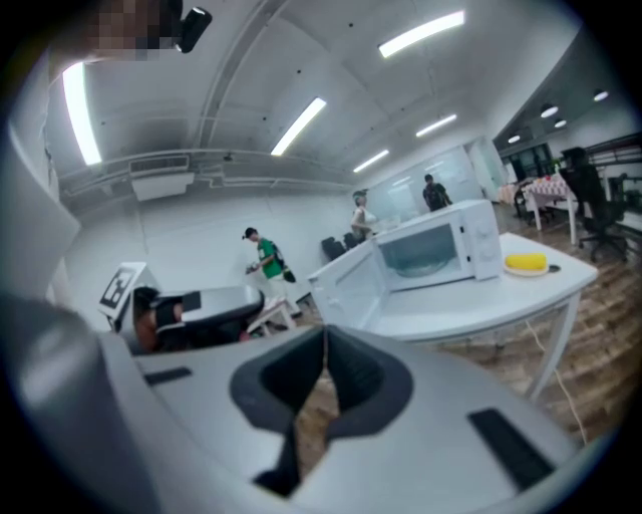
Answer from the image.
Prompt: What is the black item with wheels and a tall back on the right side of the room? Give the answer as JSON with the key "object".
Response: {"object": "office chair"}

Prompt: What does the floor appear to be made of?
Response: The floor looks like it is made of wood planks.

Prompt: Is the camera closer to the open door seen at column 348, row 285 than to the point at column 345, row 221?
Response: Yes.

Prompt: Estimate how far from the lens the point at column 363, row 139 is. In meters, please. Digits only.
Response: 4.24

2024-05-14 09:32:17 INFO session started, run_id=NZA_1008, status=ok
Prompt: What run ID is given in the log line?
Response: NZA_1008

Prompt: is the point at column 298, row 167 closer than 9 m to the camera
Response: Yes.

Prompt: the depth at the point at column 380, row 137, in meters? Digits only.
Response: 4.13

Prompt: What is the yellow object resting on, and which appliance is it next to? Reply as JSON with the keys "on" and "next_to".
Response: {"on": "white plate", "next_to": "microwave"}

